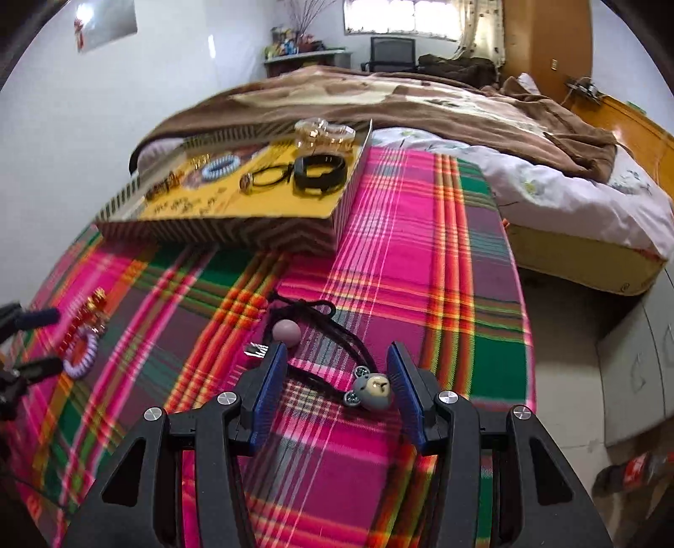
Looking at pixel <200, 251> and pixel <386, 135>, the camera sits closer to pixel <200, 251>.
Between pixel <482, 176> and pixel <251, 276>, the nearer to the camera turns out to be pixel <251, 276>.
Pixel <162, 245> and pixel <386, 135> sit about 46.4 cm from each other.
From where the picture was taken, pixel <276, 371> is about 10.1 cm away.
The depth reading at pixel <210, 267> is 18.7 cm.
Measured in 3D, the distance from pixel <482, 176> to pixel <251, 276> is 27.7 cm.
